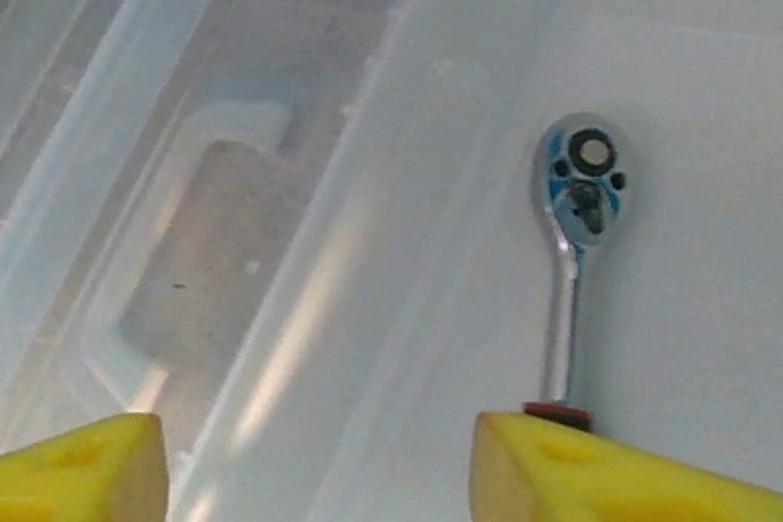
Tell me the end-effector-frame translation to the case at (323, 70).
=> right: 0.5 centimetres, down: 4.1 centimetres and forward: 24.3 centimetres
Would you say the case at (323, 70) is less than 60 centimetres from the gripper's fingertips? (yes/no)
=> yes
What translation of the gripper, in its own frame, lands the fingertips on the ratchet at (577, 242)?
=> right: 7.5 centimetres, down: 4.8 centimetres and forward: 12.3 centimetres
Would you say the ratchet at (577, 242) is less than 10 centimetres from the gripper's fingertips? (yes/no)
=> no
